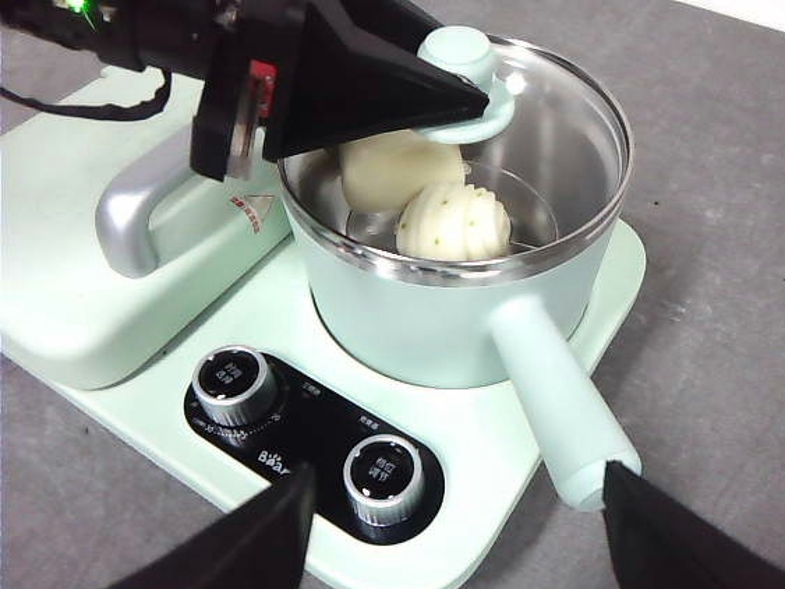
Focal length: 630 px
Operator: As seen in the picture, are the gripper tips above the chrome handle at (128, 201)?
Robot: No.
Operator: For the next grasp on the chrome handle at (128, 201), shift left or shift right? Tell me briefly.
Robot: Going by the photo, left.
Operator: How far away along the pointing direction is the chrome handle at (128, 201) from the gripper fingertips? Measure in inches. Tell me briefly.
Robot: 7.0 inches more.
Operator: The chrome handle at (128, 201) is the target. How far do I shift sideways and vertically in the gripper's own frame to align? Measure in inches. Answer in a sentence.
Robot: Move 5.7 inches left and 1.0 inches up.
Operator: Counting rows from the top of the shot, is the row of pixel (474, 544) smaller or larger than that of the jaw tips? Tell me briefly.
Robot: The row number is larger for pixel (474, 544).
